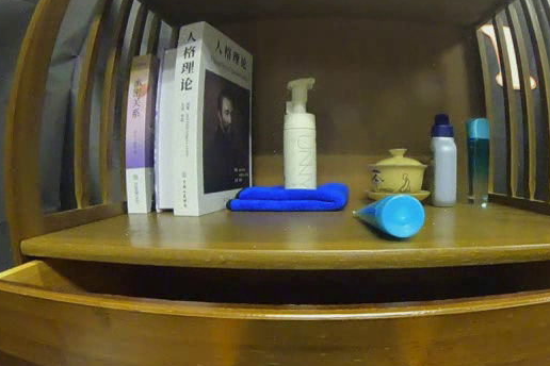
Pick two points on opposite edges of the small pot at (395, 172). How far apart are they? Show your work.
Real size ≈ 6.8 cm
Edges: (371, 170), (423, 170)
Apparent size = 423 - 371 = 52 px
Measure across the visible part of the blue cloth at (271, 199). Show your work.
Real size ≈ 14.1 cm
Edges: (229, 201), (347, 196)
Apparent size = √((347 - 229)² + (201 - 196)²) = 118 px
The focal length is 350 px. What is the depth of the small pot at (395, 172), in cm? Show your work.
Distance = focal length × real size / apparent size = 350 × 6.8 / 52 = 45.8 cm
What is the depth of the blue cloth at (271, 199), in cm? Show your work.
Distance = focal length × real size / apparent size = 350 × 14.1 / 118 = 41.8 cm
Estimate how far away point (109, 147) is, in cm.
35.4
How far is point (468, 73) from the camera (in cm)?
51.2
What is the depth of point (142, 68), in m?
0.360
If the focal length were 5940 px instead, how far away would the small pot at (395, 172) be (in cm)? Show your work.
Distance = focal length × real size / apparent size = 5940 × 6.8 / 52 = 776.8 cm
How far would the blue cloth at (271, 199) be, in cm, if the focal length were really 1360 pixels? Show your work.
Distance = focal length × real size / apparent size = 1360 × 14.1 / 118 = 162.5 cm
